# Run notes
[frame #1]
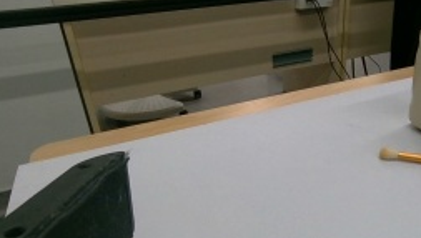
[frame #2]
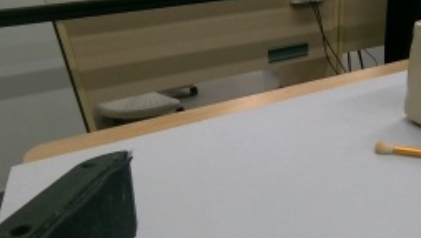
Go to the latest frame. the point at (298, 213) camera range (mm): 269
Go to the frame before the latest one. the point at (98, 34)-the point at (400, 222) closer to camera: point at (400, 222)
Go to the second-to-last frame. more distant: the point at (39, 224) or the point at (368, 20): point at (368, 20)
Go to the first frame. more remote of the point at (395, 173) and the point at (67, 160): point at (67, 160)
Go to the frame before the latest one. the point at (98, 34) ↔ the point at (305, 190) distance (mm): 1227
